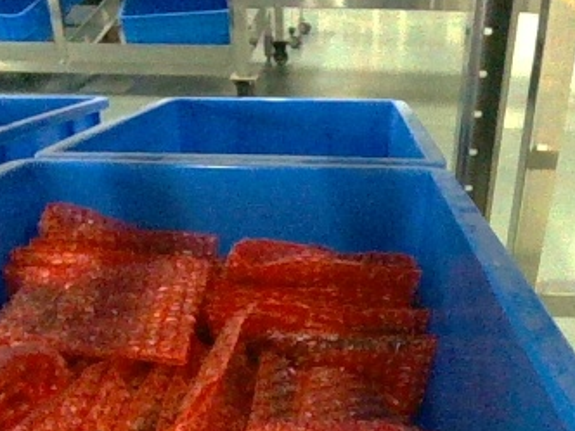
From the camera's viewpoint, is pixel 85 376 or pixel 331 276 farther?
pixel 331 276

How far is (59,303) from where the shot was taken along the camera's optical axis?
466 mm

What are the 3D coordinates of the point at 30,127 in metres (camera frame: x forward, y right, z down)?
(0.811, -0.286, -0.096)

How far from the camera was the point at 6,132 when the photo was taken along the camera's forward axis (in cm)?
75.7

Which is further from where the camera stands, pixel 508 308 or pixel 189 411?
pixel 189 411

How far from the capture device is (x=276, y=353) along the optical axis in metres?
0.442

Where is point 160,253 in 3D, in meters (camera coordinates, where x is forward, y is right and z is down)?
(0.530, -0.095, 0.030)

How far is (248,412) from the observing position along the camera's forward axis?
371mm

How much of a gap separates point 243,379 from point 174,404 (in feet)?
0.143

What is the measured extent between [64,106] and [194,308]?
2.154 ft

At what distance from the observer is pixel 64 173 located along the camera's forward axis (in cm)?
57.9

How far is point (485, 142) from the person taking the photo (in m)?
0.845

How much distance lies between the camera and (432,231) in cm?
48.8

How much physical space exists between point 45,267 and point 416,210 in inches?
11.07

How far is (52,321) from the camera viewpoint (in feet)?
1.456

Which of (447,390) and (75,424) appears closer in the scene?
(75,424)

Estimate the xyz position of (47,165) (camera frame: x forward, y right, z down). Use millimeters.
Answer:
(578, -191, -38)

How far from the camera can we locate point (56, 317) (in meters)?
0.448

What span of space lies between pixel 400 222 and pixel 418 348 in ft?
0.460

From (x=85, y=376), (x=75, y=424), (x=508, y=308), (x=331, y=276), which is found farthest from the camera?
(x=331, y=276)

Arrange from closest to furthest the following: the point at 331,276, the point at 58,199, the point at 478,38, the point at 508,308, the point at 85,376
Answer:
the point at 508,308 < the point at 85,376 < the point at 331,276 < the point at 58,199 < the point at 478,38

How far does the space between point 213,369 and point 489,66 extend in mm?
572

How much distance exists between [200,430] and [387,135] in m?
0.751
